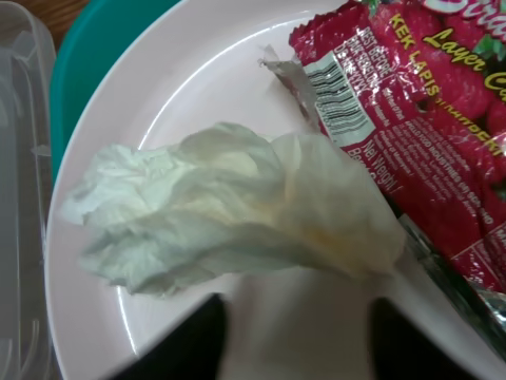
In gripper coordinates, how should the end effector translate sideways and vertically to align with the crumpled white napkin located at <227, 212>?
left: 2.1 cm, up: 2.0 cm

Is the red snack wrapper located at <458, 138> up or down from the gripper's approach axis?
up

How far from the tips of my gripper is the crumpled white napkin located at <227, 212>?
3.5 cm

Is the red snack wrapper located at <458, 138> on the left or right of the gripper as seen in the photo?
right

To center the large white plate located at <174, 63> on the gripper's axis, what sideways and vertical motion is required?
left: 4.4 cm, up: 5.9 cm

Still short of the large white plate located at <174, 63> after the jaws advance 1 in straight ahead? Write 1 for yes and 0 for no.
1

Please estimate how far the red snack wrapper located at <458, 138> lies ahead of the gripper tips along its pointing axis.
1.7 cm

